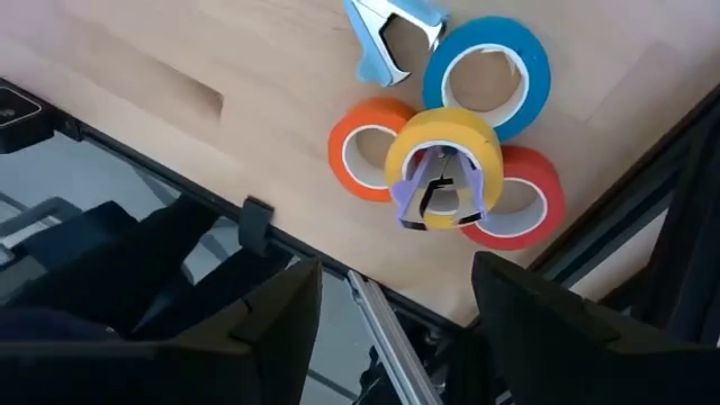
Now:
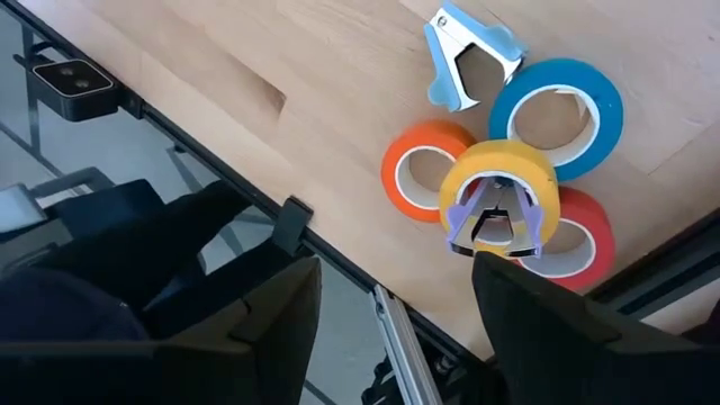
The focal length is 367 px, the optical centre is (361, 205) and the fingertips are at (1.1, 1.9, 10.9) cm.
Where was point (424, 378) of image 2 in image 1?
[409, 357]
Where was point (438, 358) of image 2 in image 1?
[425, 331]
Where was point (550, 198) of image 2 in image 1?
[490, 160]
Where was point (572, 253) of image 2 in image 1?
[527, 210]
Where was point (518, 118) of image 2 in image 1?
[450, 84]
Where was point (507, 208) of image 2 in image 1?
[452, 176]
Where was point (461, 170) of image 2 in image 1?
[402, 145]
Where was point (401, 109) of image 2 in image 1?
[337, 92]
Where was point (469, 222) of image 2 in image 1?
[417, 195]
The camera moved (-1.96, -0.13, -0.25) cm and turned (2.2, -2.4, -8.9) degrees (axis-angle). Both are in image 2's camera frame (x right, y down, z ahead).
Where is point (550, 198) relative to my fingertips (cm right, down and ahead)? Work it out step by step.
Same point in image 1: (490, 160)
Lens distortion: small
With the camera's turn undone = (490, 160) rotated by (-2.2, 2.4, 8.9) degrees = (511, 196)
Parallax in x = 511 - 550 = -39 px
Pixels from centre = 511 - 361 = 150 px
Depth = (focal length * move right - pixels from centre * move ahead) / parallax = (367 * (-1.96) - 150 * (-0.25)) / (-39) = (-719.32 - (-37.5)) / (-39) = -681.82 / (-39) = 17.5 cm
Right of the camera = (x - centre x) * depth / focal length = (550 - 361) * 17.5 / 367 = 9.0 cm
Down from the camera = (y - centre y) * depth / focal length = (198 - 205) * 17.5 / 367 = -0.3 cm
Offset = (right, down, depth) - fingertips = (9.0, -0.3, 17.5) - (1.1, 1.9, 10.9) = (7.9, -2.2, 6.6) cm
Is that point where the fingertips would close? no
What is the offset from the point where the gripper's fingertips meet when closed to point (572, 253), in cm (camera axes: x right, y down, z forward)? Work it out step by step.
Same point in image 1: (527, 210)
Lens distortion: small
With the camera's turn undone = (527, 210) rotated by (-2.2, 2.4, 8.9) degrees = (542, 252)
Parallax in x = 542 - 572 = -30 px
Pixels from centre = 542 - 361 = 181 px
Depth = (focal length * move right - pixels from centre * move ahead) / parallax = (367 * (-1.96) - 181 * (-0.25)) / (-30) = (-719.32 - (-45.25)) / (-30) = -674.07 / (-30) = 22.5 cm
Right of the camera ~ 13.1 cm
Down from the camera ~ 3.0 cm
Offset = (right, down, depth) - fingertips = (13.1, 3.0, 22.5) - (1.1, 1.9, 10.9) = (12.0, 1.1, 11.6) cm
Is that point where the fingertips would close? no
